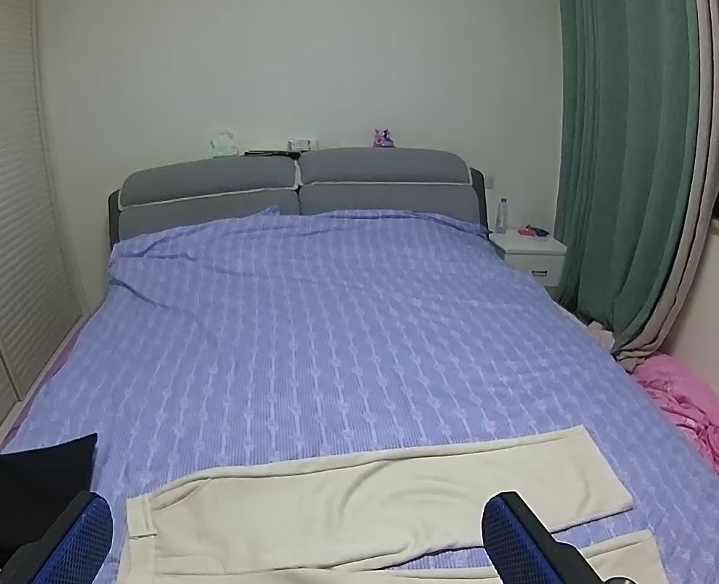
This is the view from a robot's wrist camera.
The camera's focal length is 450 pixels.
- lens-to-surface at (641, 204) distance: 181cm
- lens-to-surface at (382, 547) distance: 63cm
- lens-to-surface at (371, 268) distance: 169cm
